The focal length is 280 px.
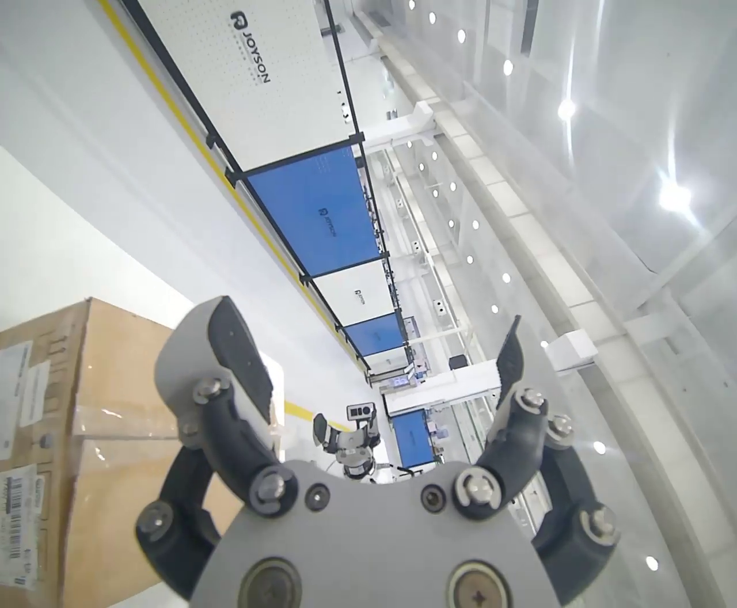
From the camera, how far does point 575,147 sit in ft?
14.160

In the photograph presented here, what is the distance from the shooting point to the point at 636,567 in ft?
12.416

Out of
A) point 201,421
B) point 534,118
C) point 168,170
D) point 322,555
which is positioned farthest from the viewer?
point 534,118

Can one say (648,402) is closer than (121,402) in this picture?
No

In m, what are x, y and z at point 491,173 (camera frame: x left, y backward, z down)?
(-2.545, -5.951, -2.881)

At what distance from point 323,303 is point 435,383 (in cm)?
351.5

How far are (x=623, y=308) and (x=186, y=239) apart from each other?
6.034 m

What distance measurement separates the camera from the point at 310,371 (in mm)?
3170

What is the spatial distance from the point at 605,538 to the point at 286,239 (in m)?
3.215

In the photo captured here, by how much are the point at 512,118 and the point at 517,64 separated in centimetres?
89.9

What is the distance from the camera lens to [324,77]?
1.894m

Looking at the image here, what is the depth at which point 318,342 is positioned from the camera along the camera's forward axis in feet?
12.079

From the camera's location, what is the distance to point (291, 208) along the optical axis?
2711mm

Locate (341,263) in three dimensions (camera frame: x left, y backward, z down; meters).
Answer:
(0.424, -3.495, -0.521)

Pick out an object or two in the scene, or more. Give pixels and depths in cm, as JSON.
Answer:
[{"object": "box", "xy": [116, 374], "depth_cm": 23.1}]

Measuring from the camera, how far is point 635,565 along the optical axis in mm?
3793

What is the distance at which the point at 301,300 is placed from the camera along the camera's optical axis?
344.4 cm

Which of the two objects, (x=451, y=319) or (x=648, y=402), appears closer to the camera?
(x=648, y=402)
